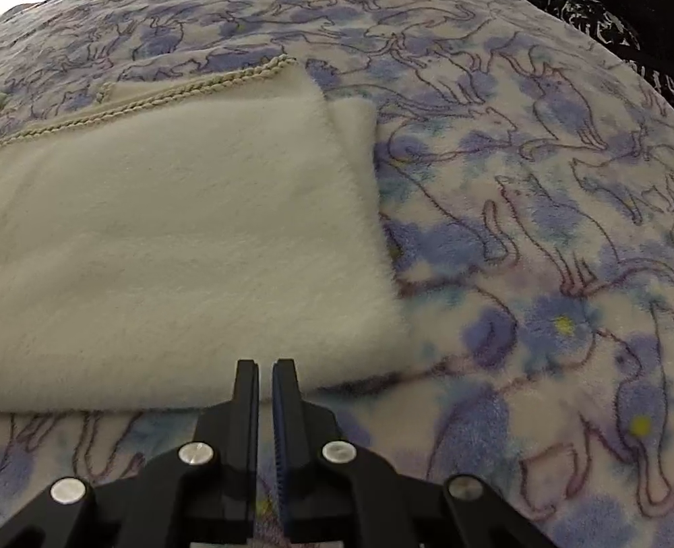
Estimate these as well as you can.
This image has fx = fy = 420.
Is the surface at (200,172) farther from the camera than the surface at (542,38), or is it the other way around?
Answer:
surface at (542,38)
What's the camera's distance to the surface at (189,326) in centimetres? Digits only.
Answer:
19.0
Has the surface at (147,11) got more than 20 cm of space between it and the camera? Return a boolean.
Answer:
True
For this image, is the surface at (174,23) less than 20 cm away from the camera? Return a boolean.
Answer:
False
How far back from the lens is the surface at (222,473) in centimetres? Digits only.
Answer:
7.5
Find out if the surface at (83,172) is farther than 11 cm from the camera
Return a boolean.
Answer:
True
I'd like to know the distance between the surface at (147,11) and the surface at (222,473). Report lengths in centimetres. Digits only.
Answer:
66.4
